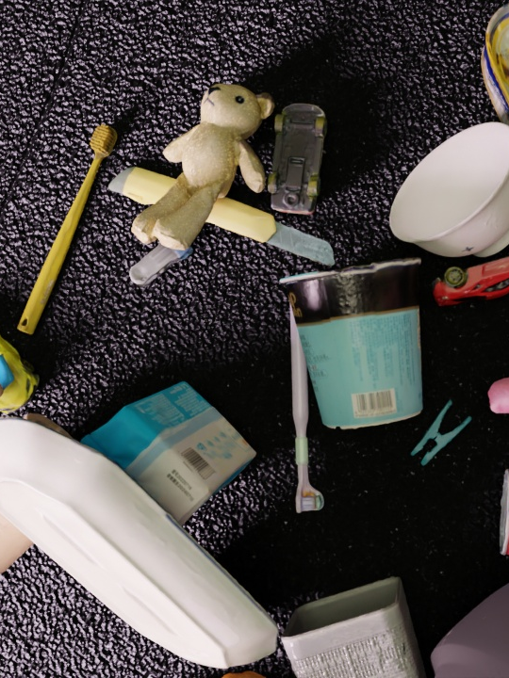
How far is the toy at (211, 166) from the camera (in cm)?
69.6
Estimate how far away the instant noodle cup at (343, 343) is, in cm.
66.8
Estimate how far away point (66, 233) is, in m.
0.727
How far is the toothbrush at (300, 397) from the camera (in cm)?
70.6
